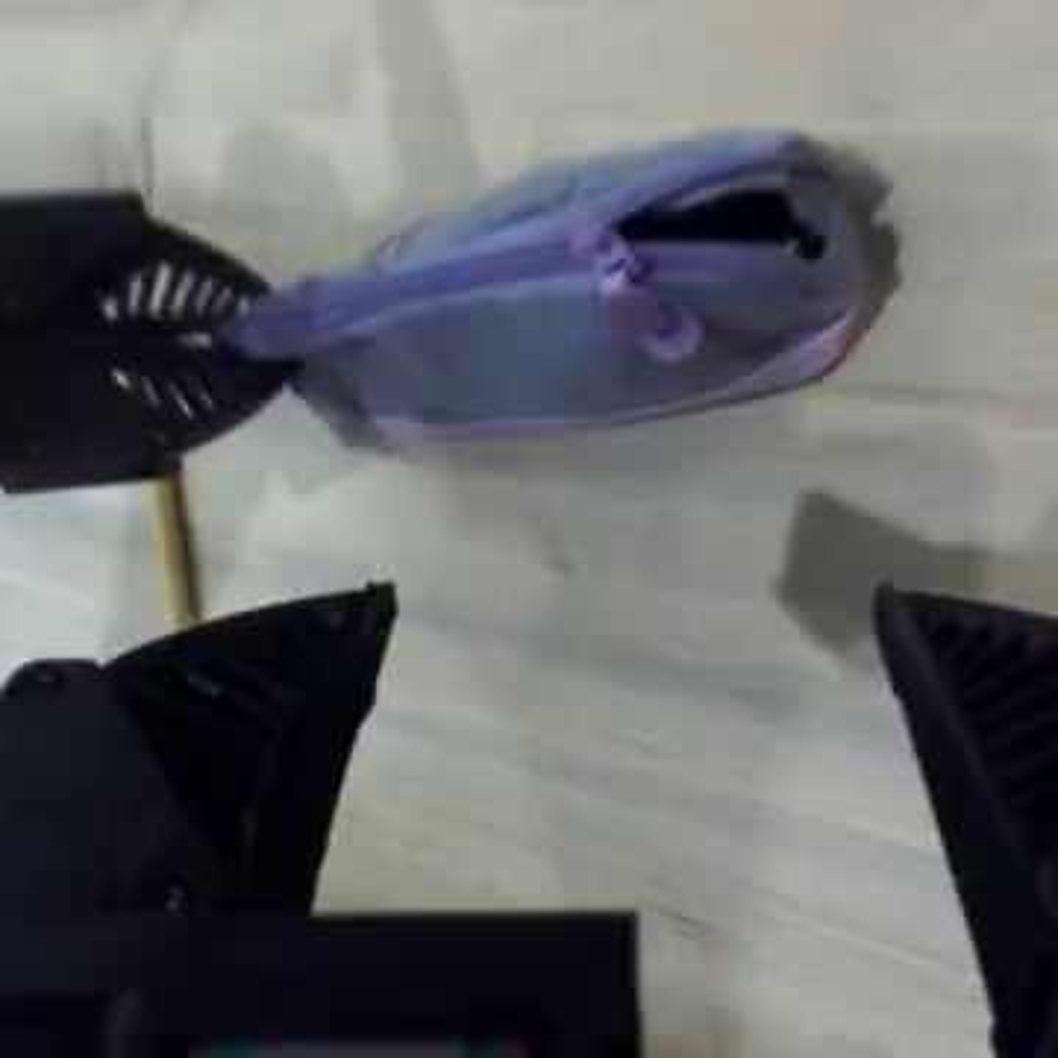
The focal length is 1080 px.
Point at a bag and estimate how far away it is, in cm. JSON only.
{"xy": [642, 289], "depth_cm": 29.0}
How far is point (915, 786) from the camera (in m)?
0.357
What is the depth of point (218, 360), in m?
0.351
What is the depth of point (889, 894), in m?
0.365
